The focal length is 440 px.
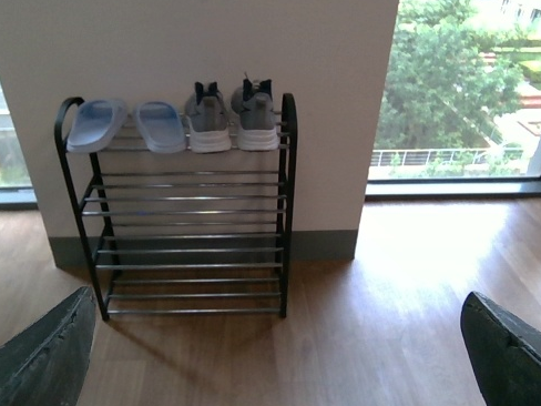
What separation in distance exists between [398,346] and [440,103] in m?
0.920

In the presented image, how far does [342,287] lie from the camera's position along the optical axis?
48.85 inches

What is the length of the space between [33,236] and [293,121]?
0.957 metres

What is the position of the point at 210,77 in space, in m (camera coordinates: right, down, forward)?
(-0.138, -0.287, 1.000)

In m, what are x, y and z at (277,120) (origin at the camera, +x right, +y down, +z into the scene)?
(0.015, -0.189, 1.015)

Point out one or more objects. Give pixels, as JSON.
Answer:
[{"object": "shoe rack", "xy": [187, 223]}]

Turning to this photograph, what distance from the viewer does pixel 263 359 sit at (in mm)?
1017

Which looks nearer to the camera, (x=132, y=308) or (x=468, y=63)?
(x=132, y=308)

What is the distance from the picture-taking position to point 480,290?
1.263 meters

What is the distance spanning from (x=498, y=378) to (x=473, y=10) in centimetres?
161.7

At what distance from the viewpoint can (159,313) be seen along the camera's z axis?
1.105m

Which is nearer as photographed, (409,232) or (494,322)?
(494,322)

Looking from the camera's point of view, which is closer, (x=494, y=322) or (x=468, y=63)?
(x=494, y=322)

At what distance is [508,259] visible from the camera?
4.561 feet

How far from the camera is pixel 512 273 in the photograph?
4.374 feet

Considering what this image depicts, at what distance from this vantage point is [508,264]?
136.9 cm

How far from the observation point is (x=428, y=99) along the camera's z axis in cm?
158.0

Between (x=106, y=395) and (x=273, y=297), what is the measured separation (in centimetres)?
47.2
